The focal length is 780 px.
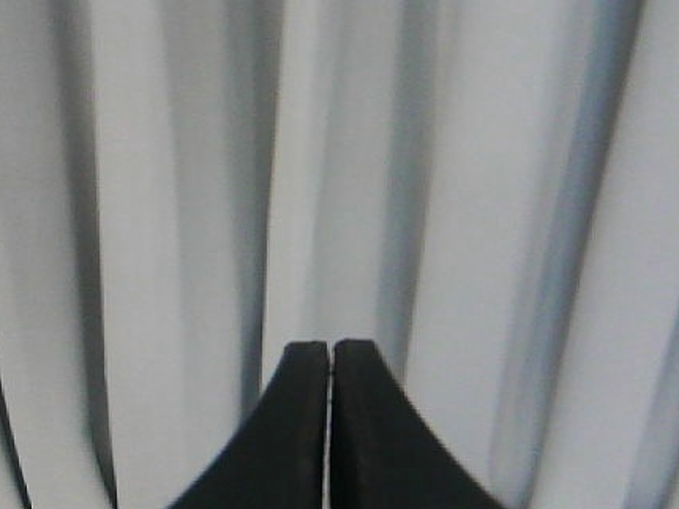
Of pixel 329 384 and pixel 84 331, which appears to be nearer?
pixel 329 384

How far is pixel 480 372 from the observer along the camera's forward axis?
2.001ft

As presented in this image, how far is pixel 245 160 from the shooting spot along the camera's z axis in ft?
1.80

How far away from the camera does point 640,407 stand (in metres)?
0.62

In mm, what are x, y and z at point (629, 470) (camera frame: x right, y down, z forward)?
(240, 177, 664)

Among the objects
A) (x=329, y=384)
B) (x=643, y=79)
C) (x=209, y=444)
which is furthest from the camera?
(x=209, y=444)

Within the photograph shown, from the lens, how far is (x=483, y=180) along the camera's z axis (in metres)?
0.53

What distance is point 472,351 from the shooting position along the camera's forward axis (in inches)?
23.61

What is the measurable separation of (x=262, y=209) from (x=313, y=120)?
0.09m

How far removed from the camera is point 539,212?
554 mm

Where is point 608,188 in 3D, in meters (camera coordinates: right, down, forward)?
(0.187, -0.046, 0.543)

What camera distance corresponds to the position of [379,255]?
1.923 feet

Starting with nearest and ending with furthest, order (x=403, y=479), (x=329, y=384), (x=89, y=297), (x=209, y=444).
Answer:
(x=403, y=479), (x=329, y=384), (x=89, y=297), (x=209, y=444)

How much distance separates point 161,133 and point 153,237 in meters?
0.08

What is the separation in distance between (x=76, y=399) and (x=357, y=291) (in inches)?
9.84

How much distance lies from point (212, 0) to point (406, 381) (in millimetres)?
328

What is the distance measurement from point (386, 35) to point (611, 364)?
1.000 feet

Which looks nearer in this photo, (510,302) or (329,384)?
(329,384)

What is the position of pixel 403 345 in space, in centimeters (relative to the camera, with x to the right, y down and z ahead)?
(5.2, 7.4, 63.8)

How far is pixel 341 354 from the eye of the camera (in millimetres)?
108

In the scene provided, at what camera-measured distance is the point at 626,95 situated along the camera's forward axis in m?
0.51

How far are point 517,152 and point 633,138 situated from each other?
78 millimetres

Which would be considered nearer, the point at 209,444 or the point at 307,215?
the point at 307,215
